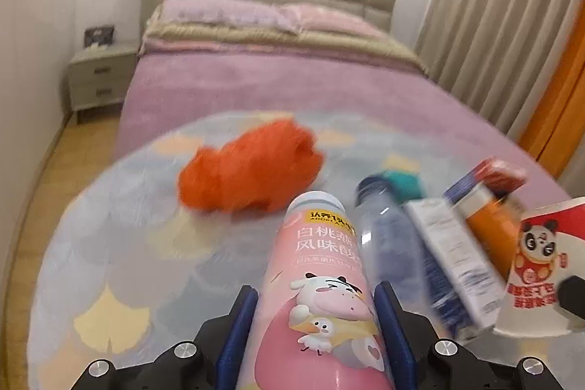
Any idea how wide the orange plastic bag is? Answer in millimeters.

66 mm

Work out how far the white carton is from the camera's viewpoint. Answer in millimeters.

228 mm

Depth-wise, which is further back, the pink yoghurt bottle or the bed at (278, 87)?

the bed

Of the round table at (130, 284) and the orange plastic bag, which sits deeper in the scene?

the orange plastic bag

